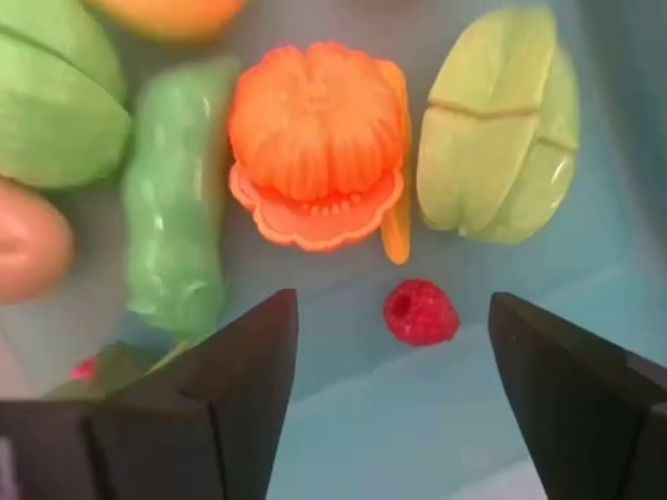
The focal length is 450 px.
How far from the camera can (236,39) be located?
6.09 inches

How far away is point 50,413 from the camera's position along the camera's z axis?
3.5 cm

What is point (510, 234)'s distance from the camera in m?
0.142

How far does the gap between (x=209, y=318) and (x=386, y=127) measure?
8.0 centimetres

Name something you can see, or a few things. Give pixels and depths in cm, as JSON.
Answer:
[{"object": "orange pumpkin", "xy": [318, 139], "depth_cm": 12.4}, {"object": "small red raspberry", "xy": [420, 313], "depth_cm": 15.5}]

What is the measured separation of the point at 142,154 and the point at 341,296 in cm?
8.3

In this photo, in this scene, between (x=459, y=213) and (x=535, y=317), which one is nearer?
(x=535, y=317)

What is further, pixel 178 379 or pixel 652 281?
pixel 652 281

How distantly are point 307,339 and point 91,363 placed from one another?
0.233 ft

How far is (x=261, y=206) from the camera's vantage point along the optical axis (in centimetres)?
13.4

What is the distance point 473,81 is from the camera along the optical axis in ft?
0.427

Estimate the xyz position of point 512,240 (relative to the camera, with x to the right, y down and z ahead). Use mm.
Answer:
(58, -3, 145)

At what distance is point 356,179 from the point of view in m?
0.128

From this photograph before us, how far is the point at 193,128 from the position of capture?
0.127 metres

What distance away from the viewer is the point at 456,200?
137 millimetres

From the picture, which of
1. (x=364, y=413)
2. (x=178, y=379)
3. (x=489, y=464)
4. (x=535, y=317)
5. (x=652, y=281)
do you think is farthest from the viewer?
(x=652, y=281)

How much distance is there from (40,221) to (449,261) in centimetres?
13.5

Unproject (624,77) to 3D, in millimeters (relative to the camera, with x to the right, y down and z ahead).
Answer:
(104, -62, 155)
